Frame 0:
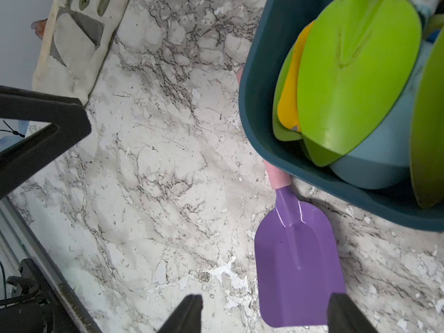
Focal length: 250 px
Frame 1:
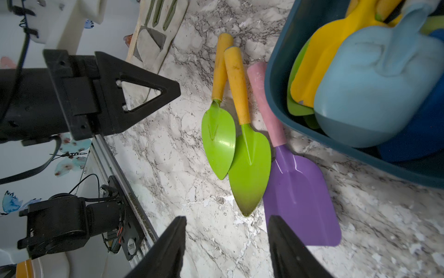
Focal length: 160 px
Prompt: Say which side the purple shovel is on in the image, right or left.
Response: Right.

